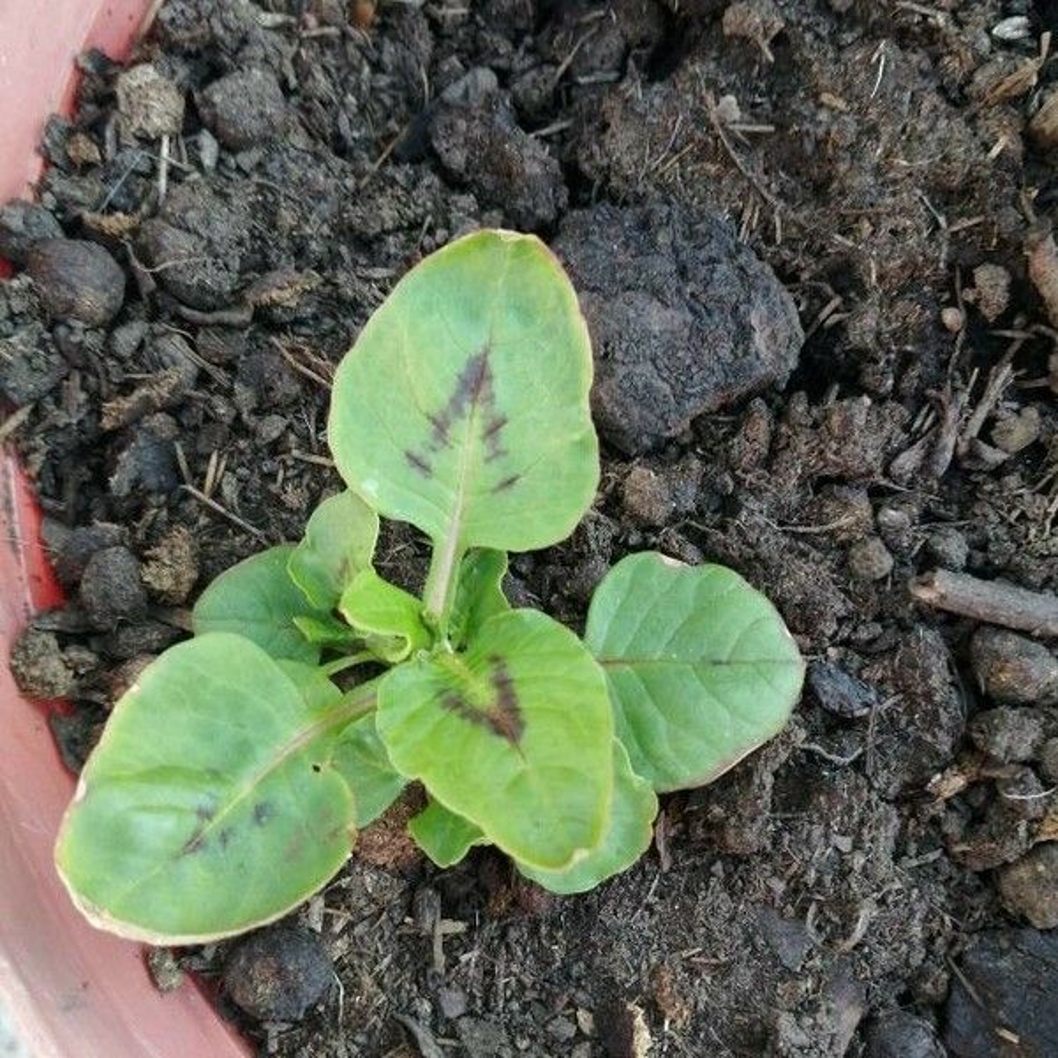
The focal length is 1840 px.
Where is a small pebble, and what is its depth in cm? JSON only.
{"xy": [277, 972], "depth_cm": 25.1}
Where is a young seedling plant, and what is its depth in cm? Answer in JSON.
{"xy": [448, 655], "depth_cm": 24.5}
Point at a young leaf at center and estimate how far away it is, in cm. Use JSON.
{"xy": [510, 736], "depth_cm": 22.4}
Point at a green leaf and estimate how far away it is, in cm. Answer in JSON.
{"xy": [473, 401], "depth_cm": 24.2}
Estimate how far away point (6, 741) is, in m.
0.23
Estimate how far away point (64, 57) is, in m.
0.26
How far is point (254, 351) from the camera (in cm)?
27.2
